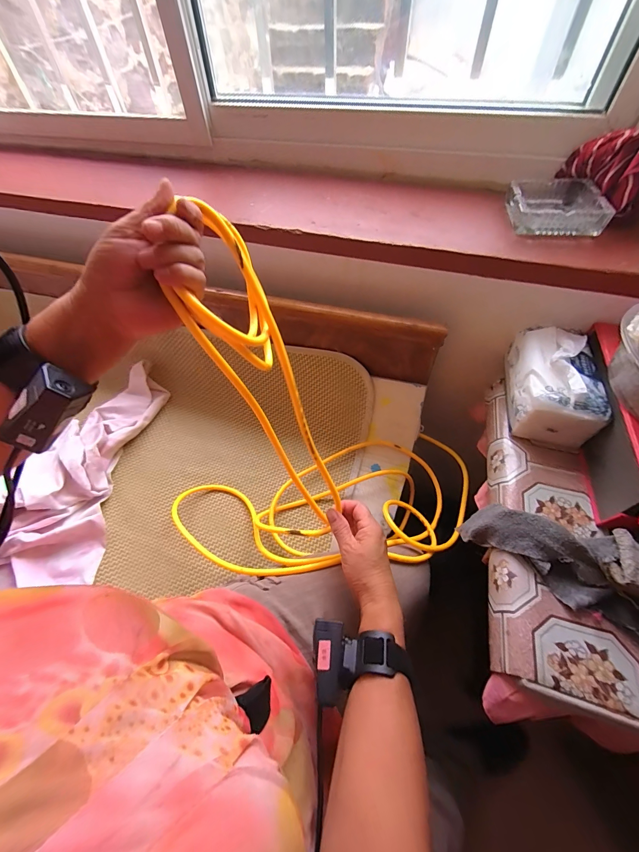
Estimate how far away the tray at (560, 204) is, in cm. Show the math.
Edges: (505, 208), (613, 208)
Actual size ≈ 16.3 cm
Size in the image = 613 - 505 = 108 px
Focal length ≈ 330 px
Distance = focal length * actual size / size in the image = 330 * 16.3 / 108 = 49.8 cm
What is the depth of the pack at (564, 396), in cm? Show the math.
Edges: (558, 327), (558, 449)
Actual size ≈ 17.2 cm
Size in the image = 449 - 327 = 122 px
Distance = focal length * actual size / size in the image = 330 * 17.2 / 122 = 46.5 cm
